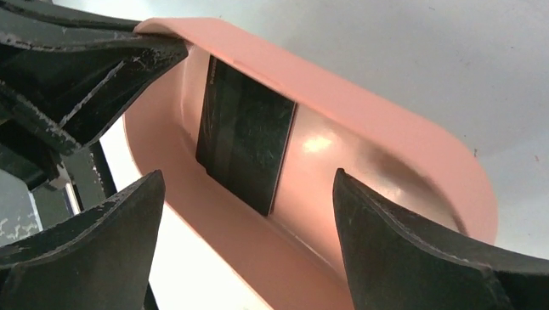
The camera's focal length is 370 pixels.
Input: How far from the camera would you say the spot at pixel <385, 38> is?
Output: 21.6 centimeters
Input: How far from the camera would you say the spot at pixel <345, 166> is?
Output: 16.8 centimeters
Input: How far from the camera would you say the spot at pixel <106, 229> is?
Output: 8.8 centimeters
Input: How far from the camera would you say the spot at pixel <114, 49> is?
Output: 17.2 centimeters
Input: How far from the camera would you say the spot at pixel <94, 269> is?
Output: 8.1 centimeters
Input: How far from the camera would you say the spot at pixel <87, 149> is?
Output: 35.4 centimeters
